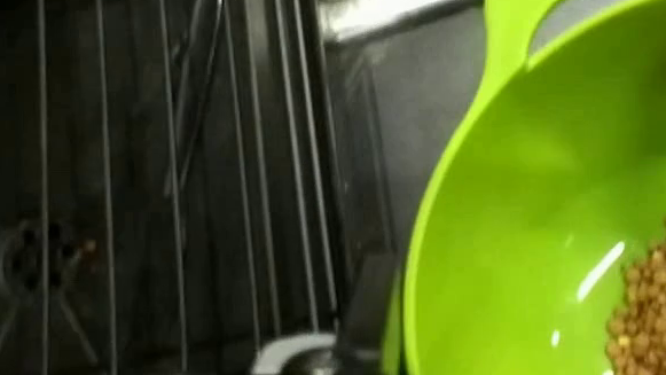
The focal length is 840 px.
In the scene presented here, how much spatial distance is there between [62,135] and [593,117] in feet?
0.74

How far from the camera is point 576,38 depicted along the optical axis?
24.0cm

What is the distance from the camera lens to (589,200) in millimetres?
282

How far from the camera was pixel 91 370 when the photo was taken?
0.34 m

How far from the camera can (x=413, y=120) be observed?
34.4cm

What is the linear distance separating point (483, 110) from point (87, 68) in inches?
8.12

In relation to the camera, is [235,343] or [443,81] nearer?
[235,343]

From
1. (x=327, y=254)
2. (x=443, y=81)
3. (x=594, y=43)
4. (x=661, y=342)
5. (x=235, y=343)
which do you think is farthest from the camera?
(x=443, y=81)

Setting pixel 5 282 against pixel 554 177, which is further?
pixel 5 282

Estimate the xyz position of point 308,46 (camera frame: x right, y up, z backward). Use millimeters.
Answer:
(-8, 53, -320)

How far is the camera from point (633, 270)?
0.28 m

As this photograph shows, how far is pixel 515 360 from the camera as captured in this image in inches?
10.32

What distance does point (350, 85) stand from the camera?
0.36 metres

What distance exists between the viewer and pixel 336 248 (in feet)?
0.97

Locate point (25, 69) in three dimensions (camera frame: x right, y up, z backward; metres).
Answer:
(-0.131, 0.051, -0.394)

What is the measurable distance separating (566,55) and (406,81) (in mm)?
113

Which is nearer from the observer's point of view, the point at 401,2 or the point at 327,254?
the point at 327,254

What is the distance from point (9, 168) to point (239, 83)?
112 mm

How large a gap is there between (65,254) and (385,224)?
13.2 centimetres

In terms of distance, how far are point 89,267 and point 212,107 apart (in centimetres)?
8.2

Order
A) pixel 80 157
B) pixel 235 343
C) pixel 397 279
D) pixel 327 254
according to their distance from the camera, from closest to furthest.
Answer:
pixel 397 279 < pixel 327 254 < pixel 235 343 < pixel 80 157

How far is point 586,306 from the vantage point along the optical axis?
0.921ft

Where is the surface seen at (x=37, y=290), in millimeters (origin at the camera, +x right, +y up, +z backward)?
(-118, -42, -367)
